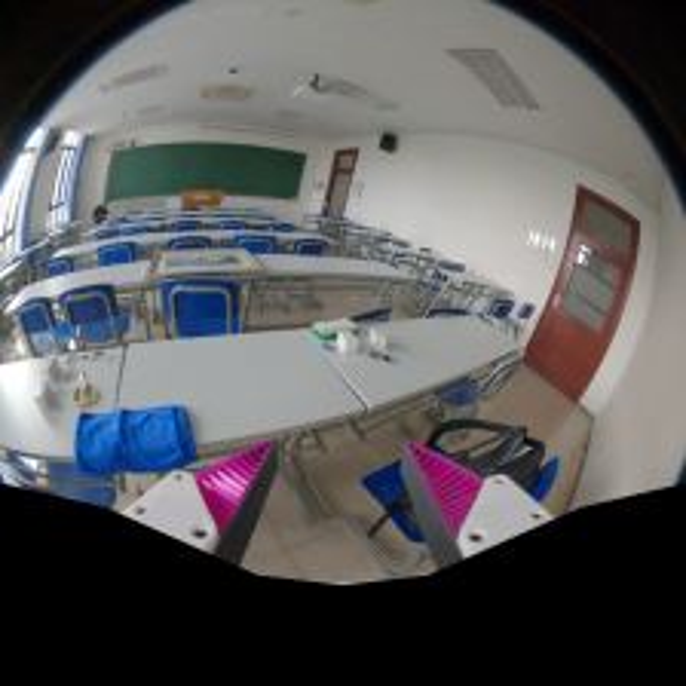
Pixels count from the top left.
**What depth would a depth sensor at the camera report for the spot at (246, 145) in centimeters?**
505cm

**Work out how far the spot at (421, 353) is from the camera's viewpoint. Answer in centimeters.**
97cm

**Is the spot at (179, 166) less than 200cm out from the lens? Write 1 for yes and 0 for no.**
0

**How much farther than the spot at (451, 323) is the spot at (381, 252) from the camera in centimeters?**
353cm

